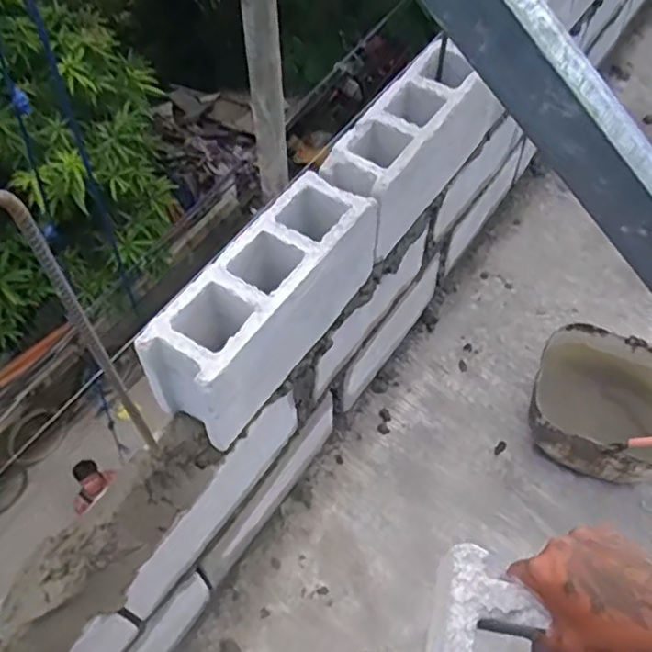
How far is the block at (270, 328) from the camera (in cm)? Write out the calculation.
Edge pixels: (352, 193), (166, 411)
Actual span ~ 42.2 cm
Span in the image = sqrt((352 - 166)**2 + (411 - 193)**2) = 287 px
Focal length ~ 640 px
Distance from the camera = focal length * actual span / span in the image = 640 * 42.2 / 287 = 94.1 cm
